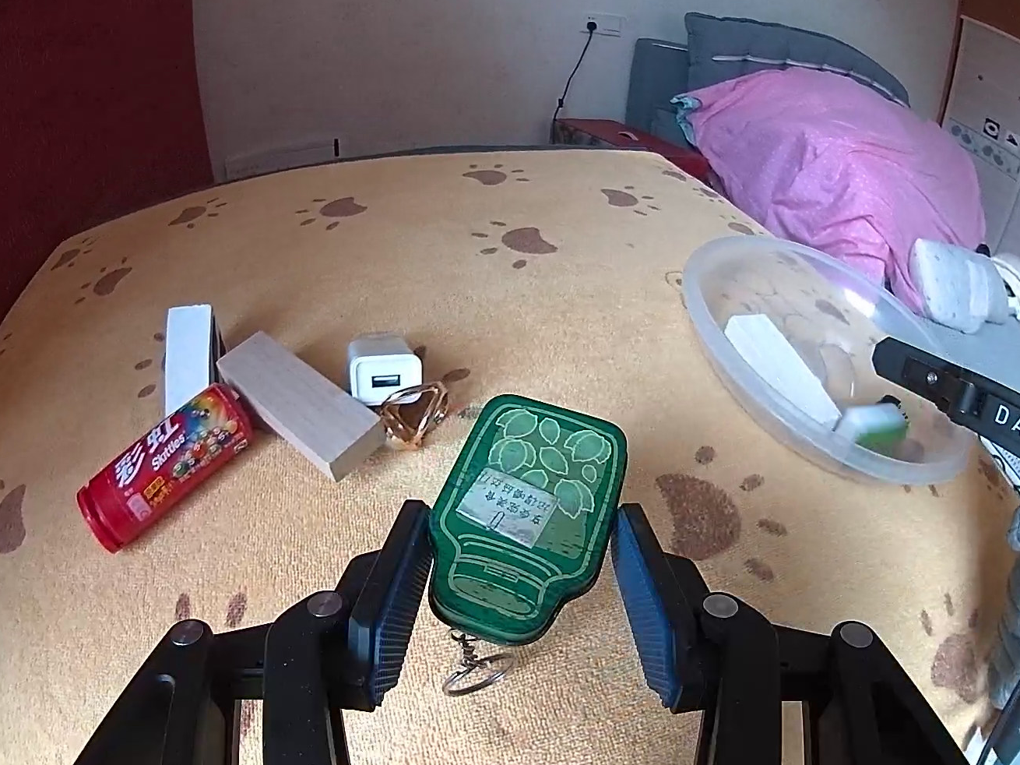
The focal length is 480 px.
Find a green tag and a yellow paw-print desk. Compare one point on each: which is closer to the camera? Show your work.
Green tag: pixel (529, 515), depth ≈ 11.1 cm
Yellow paw-print desk: pixel (441, 250), depth ≈ 32.4 cm
Compare the depths: 11.1 < 32.4
Closer to the camera: green tag
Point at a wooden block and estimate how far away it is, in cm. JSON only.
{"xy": [301, 403], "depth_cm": 18.2}
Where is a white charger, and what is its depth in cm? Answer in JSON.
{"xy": [385, 371], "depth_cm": 19.2}
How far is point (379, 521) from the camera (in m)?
0.179
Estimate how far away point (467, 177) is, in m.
0.429
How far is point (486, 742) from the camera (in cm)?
12.3
